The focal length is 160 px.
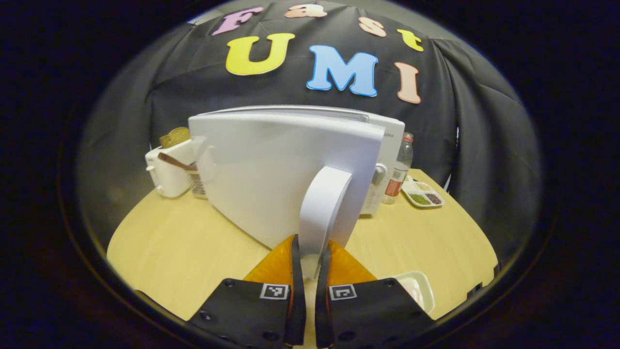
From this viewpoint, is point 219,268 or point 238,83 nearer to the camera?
point 219,268

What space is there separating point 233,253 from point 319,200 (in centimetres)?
27.8

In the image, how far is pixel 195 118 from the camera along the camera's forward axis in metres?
0.203

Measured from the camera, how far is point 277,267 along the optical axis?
0.300ft

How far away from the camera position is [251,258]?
9.98 inches

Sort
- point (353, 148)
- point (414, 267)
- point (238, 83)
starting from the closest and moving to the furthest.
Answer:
point (353, 148) → point (414, 267) → point (238, 83)

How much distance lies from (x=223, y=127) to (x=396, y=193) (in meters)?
0.467

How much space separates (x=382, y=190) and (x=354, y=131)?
0.276 meters

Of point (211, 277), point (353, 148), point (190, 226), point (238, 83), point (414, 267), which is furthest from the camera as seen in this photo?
point (238, 83)

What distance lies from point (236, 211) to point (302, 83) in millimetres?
703

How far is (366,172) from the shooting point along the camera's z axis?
10.8 cm

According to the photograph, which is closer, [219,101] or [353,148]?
[353,148]

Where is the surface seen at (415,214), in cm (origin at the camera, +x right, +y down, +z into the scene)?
(33.5, 13.2, 39.3)

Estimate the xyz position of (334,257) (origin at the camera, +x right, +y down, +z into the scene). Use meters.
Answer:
(0.020, 0.072, 0.108)

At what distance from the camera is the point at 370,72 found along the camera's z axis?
0.583m

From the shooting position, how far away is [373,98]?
0.669m

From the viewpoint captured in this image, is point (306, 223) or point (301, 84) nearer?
point (306, 223)

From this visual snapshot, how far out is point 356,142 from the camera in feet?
0.330

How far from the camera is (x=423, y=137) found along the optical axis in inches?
29.96

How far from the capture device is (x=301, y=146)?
0.120m

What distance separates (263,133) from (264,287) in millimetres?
136

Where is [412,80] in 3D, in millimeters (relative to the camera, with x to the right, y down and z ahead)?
(612, -658, 580)

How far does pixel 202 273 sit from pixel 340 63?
3.309 feet
